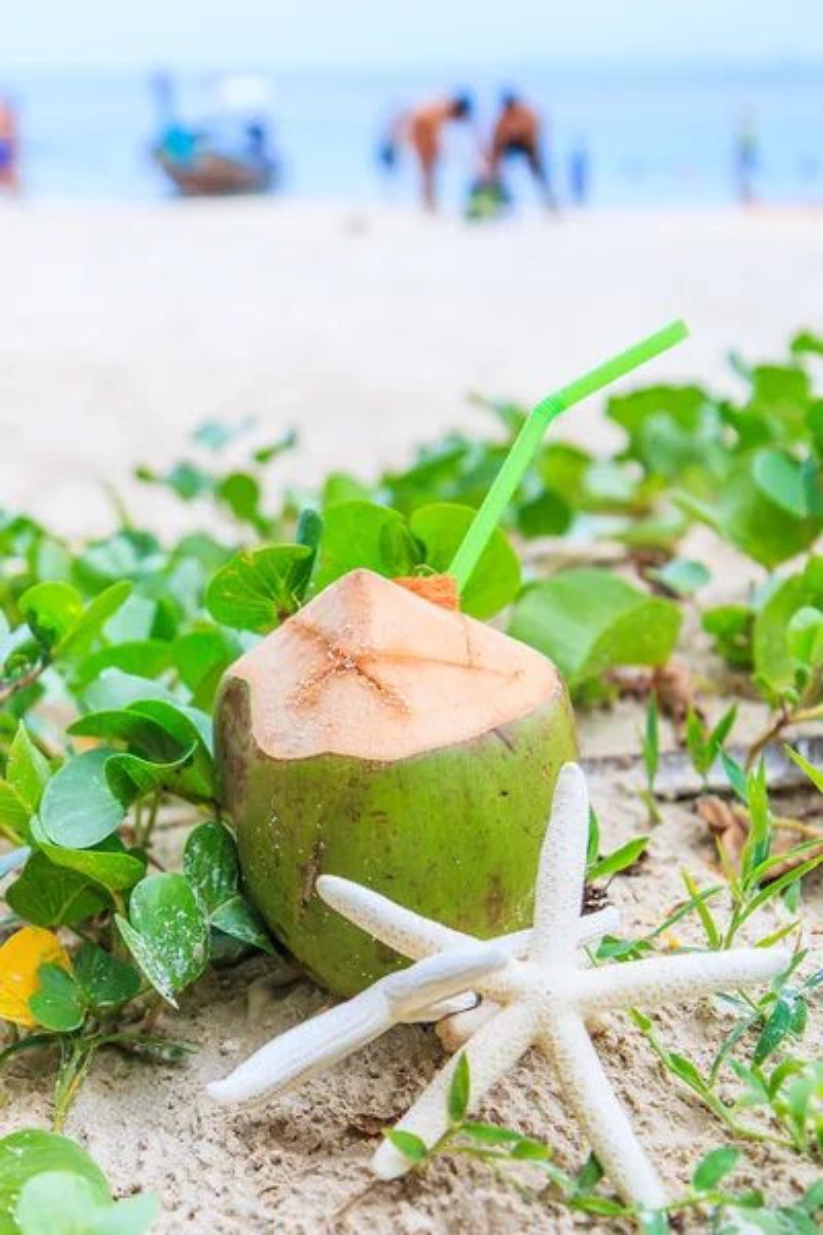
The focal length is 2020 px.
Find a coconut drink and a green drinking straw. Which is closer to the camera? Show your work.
Coconut drink: pixel (402, 744), depth ~ 84.1 cm
Green drinking straw: pixel (535, 439), depth ~ 94.1 cm
Comparison: 84.1 < 94.1
Answer: coconut drink
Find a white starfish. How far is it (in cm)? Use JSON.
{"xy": [552, 999], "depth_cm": 78.2}
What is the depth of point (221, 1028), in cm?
92.2
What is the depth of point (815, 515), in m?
1.27
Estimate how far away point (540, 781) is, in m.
0.86
